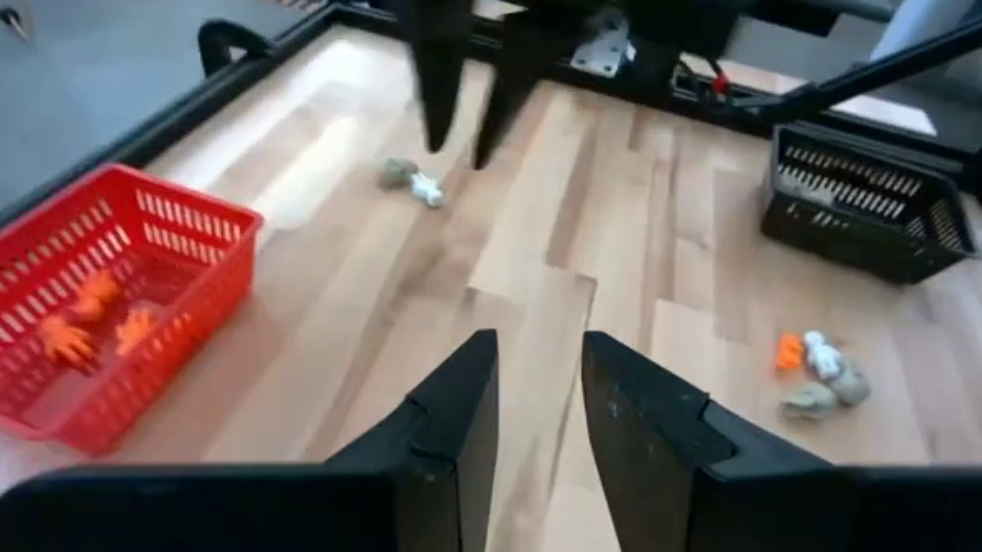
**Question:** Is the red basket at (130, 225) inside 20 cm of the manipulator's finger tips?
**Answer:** no

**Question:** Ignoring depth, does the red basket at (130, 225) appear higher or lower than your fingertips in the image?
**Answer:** higher

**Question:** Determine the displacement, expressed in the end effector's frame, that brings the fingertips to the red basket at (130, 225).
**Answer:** left by 24.7 cm, down by 4.0 cm, forward by 23.3 cm

